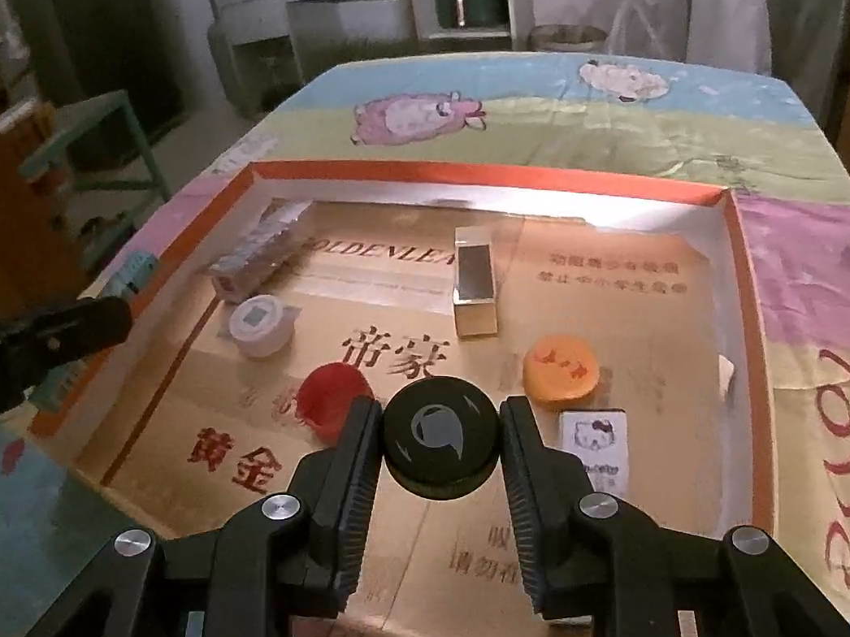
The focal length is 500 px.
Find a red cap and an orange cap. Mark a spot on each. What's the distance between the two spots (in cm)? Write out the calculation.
Red cap: pixel (332, 394), depth ≈ 19.1 cm
Orange cap: pixel (558, 366), depth ≈ 18.5 cm
Gap in the image plane ≈ 8.8 cm
Depth gap = 19.1 - 18.5 = 0.6 cm
Total distance = √(gap in the image plane² + depth gap²) = √(8.8² + 0.6²) = 8.8 cm
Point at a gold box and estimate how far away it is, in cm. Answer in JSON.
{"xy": [475, 288], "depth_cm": 21.1}
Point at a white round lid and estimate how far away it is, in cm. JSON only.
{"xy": [262, 324], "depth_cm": 22.3}
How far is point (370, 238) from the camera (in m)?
0.285
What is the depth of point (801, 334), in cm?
19.5
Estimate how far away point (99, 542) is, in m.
0.161
